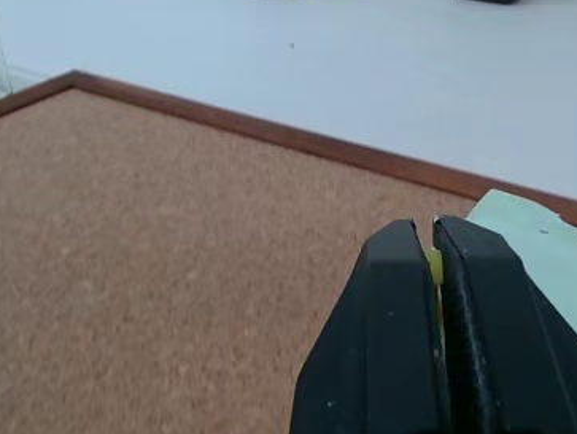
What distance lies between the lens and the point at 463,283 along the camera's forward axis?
7.5 cm

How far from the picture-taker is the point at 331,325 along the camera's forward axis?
0.075 metres

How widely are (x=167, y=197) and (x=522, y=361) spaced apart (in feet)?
0.749

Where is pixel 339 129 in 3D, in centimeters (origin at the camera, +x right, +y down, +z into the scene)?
(2.8, -4.8, 34.2)

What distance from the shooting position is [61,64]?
448 millimetres

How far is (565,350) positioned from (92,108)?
33.5 cm

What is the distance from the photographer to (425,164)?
0.285 meters

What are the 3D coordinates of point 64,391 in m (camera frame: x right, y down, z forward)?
(-0.064, 0.050, 0.192)

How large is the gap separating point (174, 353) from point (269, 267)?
0.049 metres

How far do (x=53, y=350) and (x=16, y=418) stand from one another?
0.025 metres

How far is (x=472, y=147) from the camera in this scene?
31.7cm

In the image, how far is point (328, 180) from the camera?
28.2cm

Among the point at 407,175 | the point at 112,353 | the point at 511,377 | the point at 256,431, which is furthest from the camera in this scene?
the point at 407,175

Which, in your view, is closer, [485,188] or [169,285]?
[169,285]

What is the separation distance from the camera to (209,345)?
20.3 centimetres

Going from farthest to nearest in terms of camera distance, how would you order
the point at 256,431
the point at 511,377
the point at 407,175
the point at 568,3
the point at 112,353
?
1. the point at 568,3
2. the point at 407,175
3. the point at 112,353
4. the point at 256,431
5. the point at 511,377

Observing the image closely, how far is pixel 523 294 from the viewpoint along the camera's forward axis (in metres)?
0.072

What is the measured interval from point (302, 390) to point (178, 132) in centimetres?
27.6

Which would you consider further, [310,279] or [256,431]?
[310,279]

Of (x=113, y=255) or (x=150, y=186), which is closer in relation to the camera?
(x=113, y=255)

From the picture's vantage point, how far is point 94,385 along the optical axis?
19.3cm

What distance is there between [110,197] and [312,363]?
0.739 ft

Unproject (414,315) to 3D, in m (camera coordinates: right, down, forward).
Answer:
(0.014, 0.011, 0.070)
